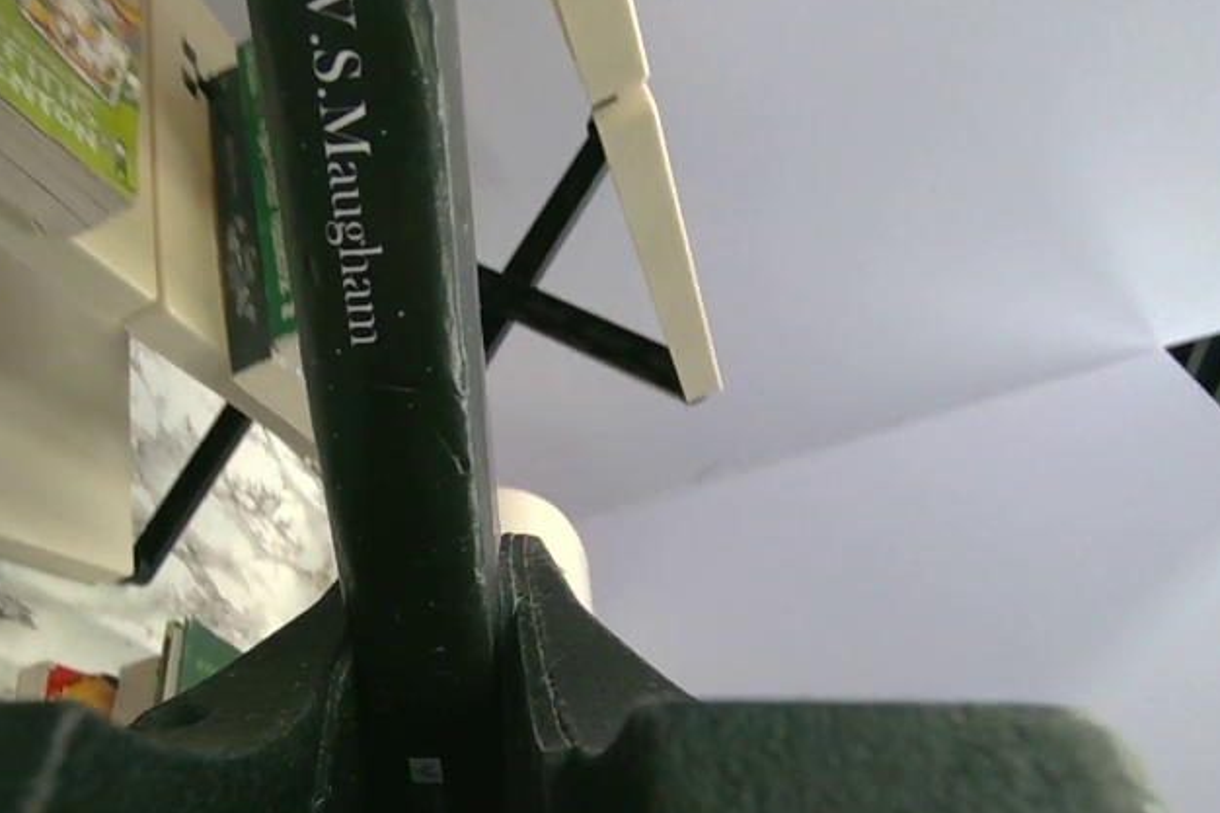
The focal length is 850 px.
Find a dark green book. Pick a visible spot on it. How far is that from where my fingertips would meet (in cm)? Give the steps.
Where the fingertips would meet: pixel (450, 543), depth: about 14.9 cm
Dark green book: pixel (353, 16), depth: about 7.0 cm
Ahead = object depth - fingertip depth = 7.0 - 14.9 = -7.9 cm
Right of the fingertips: about -0.4 cm
Down from the fingertips: about -5.3 cm
Total distance = sqrt(ahead^2 + right^2 + down^2) = sqrt((-7.9)^2 + (-0.4)^2 + (-5.3)^2) = 9.5 cm
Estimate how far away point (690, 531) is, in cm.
107.6
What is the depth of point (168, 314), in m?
0.338
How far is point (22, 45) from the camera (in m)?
0.249
